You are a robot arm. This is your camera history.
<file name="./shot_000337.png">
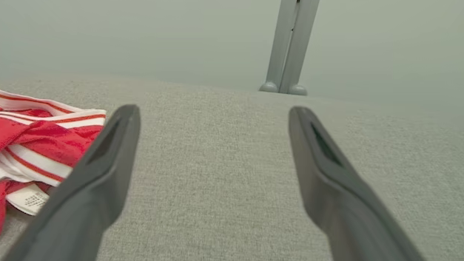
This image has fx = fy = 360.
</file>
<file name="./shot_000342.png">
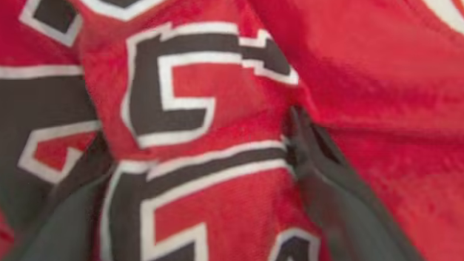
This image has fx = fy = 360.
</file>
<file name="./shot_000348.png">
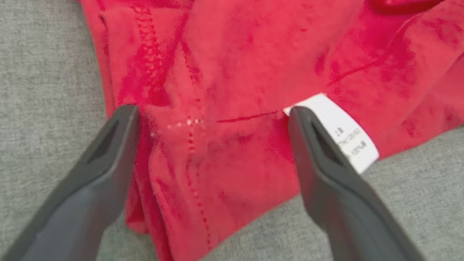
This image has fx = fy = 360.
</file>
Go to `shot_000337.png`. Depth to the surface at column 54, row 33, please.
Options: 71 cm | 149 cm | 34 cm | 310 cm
71 cm

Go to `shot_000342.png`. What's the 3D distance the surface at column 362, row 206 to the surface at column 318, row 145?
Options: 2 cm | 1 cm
2 cm

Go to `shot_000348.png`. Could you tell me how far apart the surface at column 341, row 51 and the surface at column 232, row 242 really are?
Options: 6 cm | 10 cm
10 cm

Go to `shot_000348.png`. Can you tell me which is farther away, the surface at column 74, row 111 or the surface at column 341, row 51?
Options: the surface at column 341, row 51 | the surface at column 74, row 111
the surface at column 341, row 51

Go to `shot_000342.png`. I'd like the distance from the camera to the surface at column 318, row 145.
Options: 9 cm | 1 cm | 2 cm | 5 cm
9 cm

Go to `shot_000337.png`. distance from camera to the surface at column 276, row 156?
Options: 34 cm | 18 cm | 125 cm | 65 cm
34 cm

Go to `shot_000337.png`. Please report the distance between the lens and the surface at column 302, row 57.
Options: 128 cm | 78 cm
78 cm

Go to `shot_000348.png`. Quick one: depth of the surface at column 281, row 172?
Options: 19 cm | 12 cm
12 cm

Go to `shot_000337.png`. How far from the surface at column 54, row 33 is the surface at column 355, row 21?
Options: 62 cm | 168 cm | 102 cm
62 cm

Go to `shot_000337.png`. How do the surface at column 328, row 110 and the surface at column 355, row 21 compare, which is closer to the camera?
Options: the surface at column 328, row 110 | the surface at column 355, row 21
the surface at column 328, row 110

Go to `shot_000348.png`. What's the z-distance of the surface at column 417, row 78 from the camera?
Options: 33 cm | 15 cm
15 cm

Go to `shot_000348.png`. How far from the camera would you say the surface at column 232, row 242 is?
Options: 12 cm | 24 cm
12 cm

